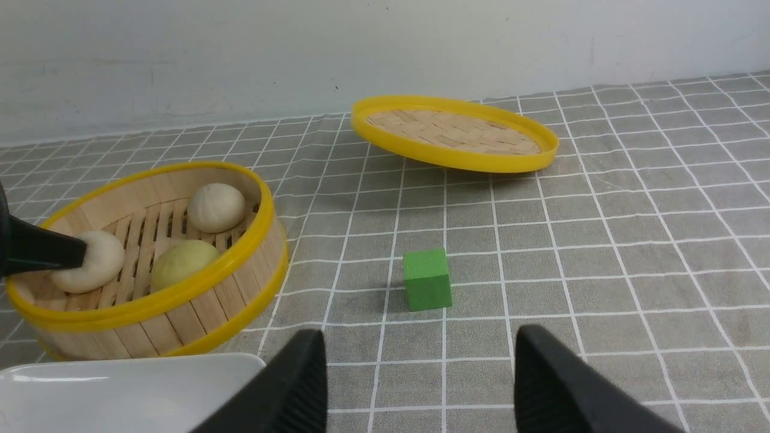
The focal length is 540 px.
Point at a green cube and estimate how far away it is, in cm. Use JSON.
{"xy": [427, 280], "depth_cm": 41.4}
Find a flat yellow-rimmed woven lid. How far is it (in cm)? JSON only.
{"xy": [454, 132], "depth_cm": 63.6}
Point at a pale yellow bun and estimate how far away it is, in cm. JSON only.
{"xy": [181, 264], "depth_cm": 42.2}
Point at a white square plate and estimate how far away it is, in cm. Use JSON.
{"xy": [120, 384], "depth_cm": 39.7}
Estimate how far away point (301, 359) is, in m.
0.10
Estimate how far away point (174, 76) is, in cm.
77.2
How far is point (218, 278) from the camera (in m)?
0.41
